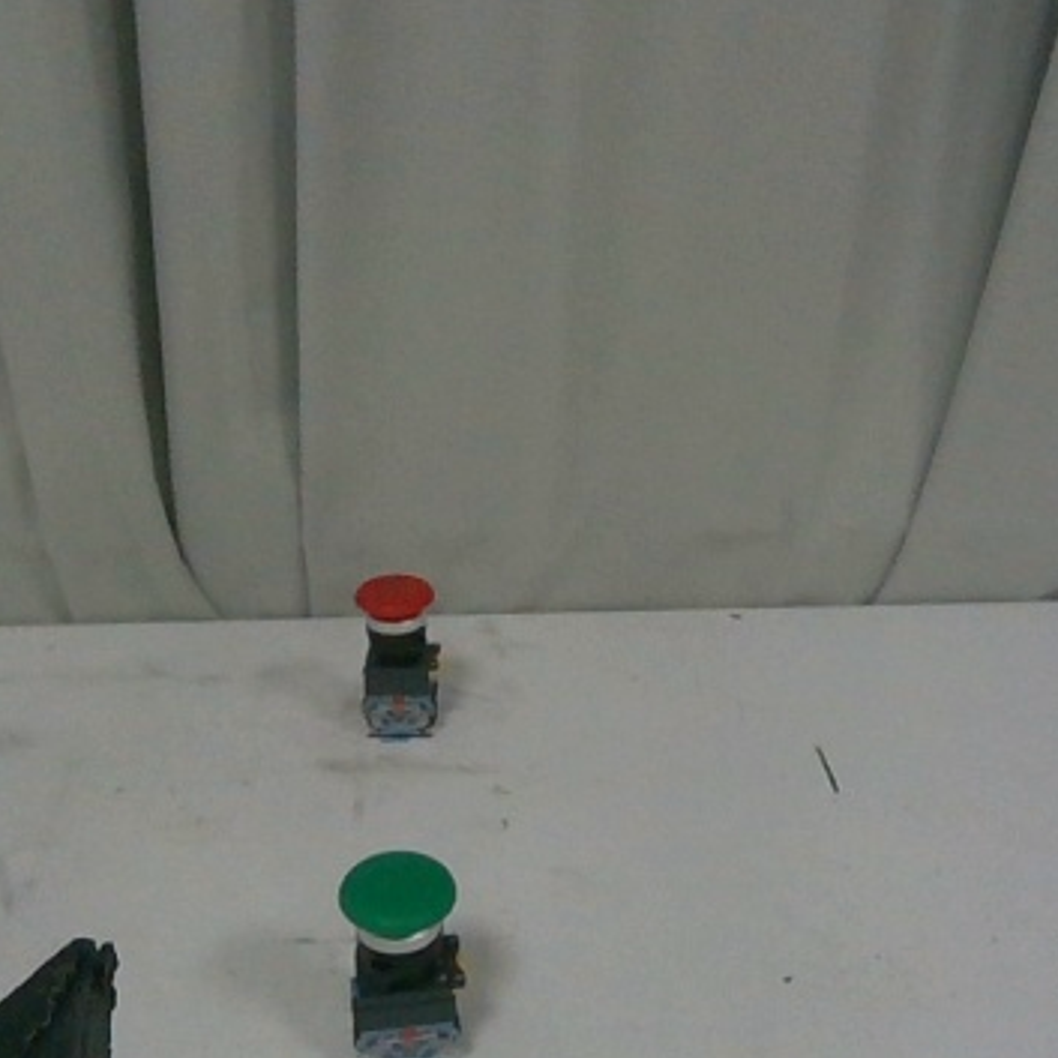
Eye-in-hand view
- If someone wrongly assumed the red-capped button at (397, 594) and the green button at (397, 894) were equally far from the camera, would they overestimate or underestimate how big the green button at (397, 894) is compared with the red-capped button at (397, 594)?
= overestimate
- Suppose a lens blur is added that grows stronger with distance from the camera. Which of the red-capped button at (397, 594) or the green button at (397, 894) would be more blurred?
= the red-capped button
